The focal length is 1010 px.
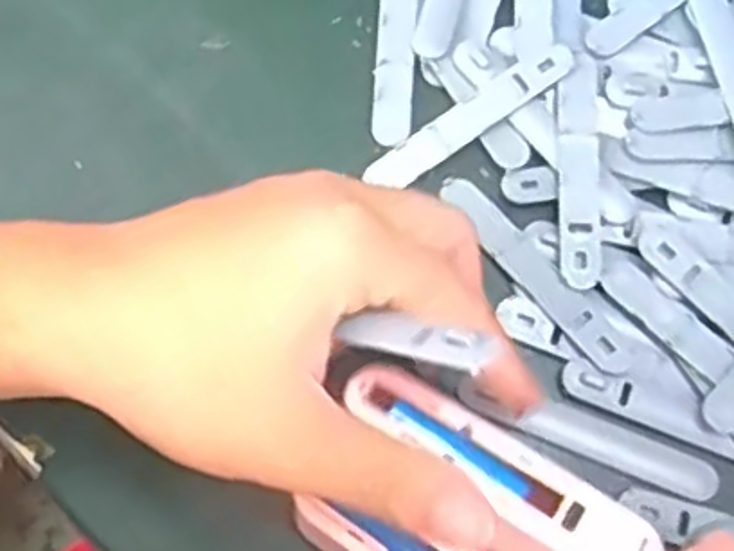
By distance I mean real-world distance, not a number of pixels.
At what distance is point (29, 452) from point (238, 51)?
7.00 inches

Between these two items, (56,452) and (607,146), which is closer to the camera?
(56,452)

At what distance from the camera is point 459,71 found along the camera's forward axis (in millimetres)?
399

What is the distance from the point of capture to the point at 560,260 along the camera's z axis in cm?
37.6

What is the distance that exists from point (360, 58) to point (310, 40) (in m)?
0.023

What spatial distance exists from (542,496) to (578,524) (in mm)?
13

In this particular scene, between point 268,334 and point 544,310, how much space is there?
0.433ft

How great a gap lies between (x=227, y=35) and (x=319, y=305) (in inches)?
6.97

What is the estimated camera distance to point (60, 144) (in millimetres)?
386

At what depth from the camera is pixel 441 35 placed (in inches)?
15.96

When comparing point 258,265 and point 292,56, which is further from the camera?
point 292,56

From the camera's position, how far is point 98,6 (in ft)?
1.342

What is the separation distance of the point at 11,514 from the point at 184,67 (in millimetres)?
791

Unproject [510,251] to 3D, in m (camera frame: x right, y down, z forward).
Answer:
(0.054, -0.009, 0.381)

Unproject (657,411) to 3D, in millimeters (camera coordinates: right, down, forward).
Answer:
(104, 48, 364)

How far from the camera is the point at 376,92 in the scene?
399mm

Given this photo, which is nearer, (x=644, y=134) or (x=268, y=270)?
(x=268, y=270)

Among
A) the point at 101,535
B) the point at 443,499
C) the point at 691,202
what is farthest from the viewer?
the point at 691,202

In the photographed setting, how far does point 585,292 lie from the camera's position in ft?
1.222

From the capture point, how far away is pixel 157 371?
0.276 meters

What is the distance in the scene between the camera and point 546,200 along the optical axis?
38.8 centimetres

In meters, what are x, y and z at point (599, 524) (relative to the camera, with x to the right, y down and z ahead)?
(0.067, 0.072, 0.295)

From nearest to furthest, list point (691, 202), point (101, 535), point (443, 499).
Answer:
point (443, 499) → point (101, 535) → point (691, 202)
